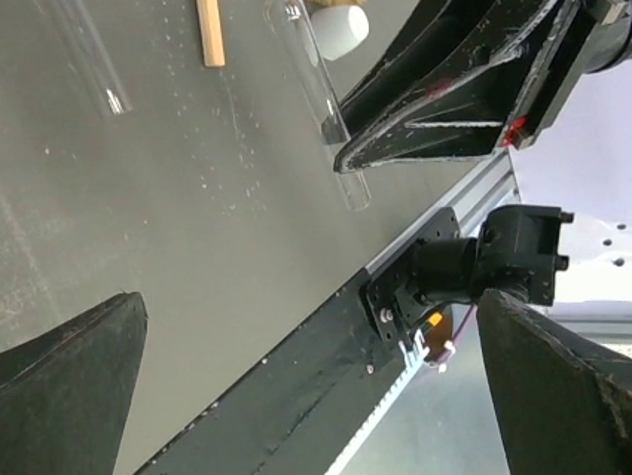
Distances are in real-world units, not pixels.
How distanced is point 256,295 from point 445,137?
20.8 centimetres

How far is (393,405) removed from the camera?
55.5cm

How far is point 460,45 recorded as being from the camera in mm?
244

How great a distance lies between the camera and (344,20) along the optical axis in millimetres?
494

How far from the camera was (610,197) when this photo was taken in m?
0.784

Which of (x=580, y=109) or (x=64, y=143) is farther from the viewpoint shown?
(x=580, y=109)

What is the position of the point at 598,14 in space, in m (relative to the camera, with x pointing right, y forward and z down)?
(0.107, 0.219, -0.085)

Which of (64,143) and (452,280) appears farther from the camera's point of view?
(452,280)

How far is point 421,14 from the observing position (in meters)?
0.260

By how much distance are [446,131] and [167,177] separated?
190 millimetres

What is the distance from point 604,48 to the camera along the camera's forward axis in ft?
0.858

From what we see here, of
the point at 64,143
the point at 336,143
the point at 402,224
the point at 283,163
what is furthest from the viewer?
the point at 402,224

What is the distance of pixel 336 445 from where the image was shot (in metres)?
0.486

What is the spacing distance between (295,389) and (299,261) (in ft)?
0.331

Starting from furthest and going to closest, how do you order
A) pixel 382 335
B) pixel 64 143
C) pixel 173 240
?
pixel 382 335, pixel 173 240, pixel 64 143

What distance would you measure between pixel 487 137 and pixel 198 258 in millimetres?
207

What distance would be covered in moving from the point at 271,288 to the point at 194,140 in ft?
0.412

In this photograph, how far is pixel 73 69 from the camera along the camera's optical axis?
0.333 meters

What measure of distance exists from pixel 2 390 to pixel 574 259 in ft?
1.520

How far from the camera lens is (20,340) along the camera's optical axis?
0.299 meters

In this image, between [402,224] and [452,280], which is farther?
[402,224]

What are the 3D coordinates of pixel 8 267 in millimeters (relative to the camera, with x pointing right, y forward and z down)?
(-160, 297, 15)

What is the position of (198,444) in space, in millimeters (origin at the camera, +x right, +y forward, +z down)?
(-77, 379, 135)
